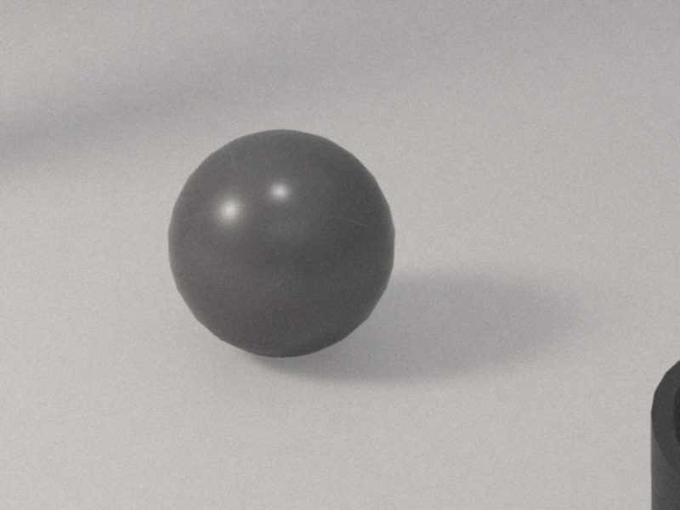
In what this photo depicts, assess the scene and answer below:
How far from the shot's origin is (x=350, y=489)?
38.7 centimetres

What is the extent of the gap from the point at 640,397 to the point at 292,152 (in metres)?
0.121

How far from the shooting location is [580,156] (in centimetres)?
60.7

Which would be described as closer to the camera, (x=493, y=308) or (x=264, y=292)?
(x=264, y=292)

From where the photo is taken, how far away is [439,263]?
0.512 m

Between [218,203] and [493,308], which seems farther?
[493,308]

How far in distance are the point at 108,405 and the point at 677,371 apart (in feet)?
0.745

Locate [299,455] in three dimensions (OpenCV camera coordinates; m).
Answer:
(-0.011, 0.053, 0.401)

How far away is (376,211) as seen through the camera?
1.400 feet

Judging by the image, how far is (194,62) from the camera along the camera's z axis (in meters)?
0.712

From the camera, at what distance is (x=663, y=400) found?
0.221 m

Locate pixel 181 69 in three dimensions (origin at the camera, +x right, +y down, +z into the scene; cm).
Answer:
(-7.4, -8.6, 70.2)

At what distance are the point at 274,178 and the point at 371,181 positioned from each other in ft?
0.108

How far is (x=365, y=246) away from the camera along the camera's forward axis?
0.421 meters

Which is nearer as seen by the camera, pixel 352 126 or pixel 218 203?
pixel 218 203

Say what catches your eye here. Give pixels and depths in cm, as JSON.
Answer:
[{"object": "ball", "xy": [281, 243], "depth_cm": 41.0}]

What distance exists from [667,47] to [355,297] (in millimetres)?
379

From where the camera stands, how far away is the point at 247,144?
428mm
